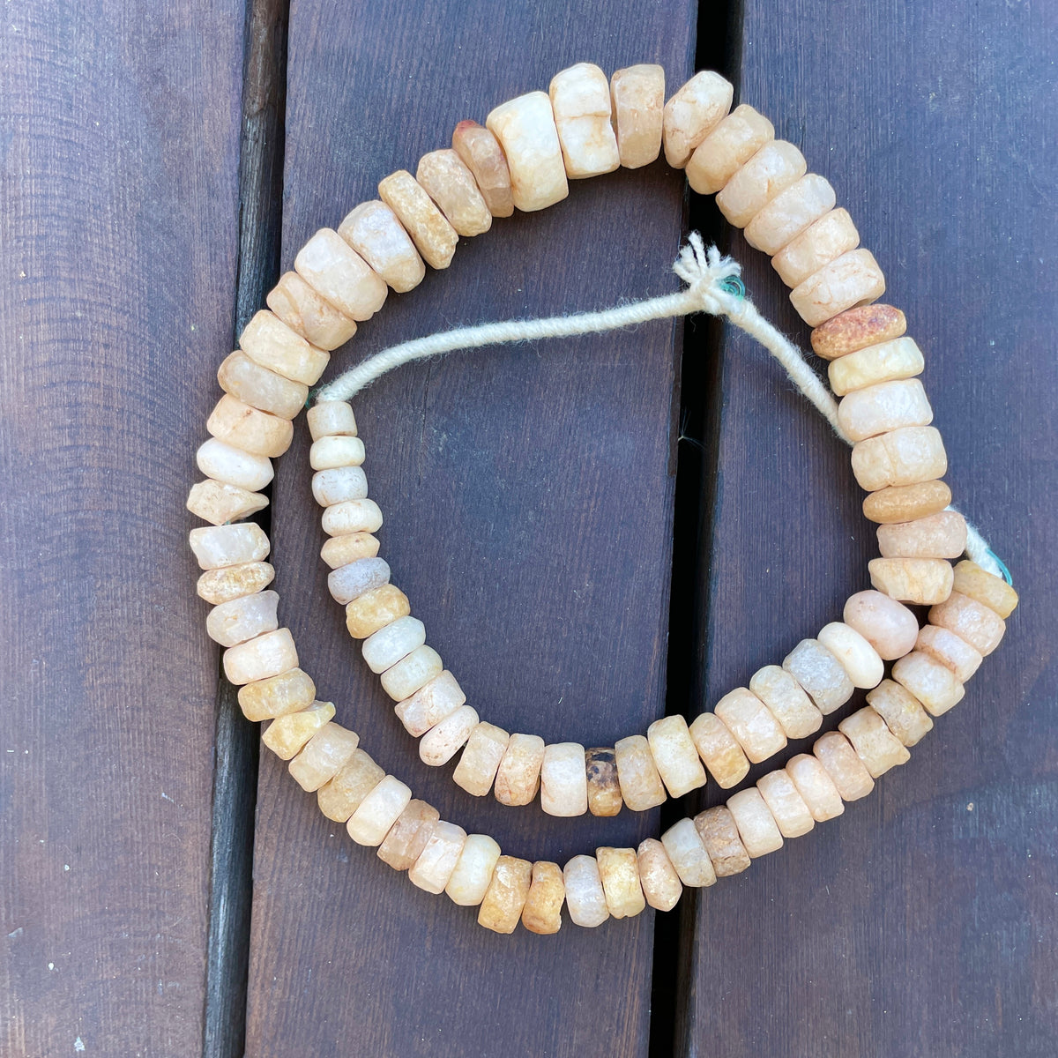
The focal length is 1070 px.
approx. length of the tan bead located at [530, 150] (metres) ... 0.022
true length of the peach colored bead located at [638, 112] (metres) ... 0.020
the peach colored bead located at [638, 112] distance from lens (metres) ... 0.205
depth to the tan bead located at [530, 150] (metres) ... 0.204
